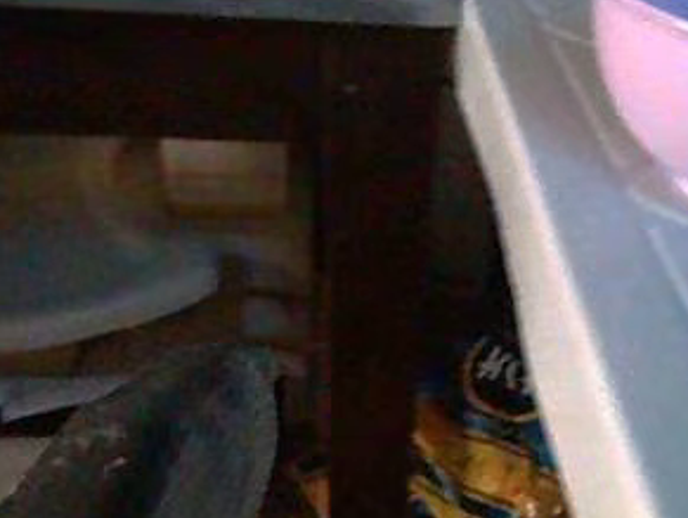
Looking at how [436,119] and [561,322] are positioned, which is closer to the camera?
[561,322]

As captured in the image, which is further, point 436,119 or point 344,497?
point 344,497

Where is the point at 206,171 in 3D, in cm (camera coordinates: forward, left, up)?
(98.9, 13.1, 8.4)

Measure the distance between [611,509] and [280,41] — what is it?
1.084 ft

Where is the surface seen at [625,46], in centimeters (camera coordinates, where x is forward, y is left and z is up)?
(26.9, -7.9, 6.0)

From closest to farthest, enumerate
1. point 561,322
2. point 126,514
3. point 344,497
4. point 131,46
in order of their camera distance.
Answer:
point 126,514
point 561,322
point 131,46
point 344,497

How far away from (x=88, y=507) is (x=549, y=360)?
0.682ft

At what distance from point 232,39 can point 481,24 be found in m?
0.121

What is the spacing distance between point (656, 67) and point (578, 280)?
0.204ft

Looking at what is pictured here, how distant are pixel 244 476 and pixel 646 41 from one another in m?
0.207

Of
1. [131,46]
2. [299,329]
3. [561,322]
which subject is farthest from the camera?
[299,329]

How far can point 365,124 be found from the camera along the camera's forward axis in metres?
0.501

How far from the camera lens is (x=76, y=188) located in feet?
3.323

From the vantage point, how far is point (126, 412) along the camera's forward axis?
7.8cm

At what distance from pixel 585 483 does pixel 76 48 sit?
0.349 metres

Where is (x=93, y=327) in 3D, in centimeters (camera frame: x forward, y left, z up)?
(88.3, 21.6, -6.2)

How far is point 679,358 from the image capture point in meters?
0.227

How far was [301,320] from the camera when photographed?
914mm

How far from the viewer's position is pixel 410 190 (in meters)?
0.521

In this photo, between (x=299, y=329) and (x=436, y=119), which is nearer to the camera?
(x=436, y=119)

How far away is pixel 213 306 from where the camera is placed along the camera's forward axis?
0.923 metres

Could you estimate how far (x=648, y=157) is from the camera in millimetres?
322

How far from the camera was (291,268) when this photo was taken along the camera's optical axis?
0.956 metres
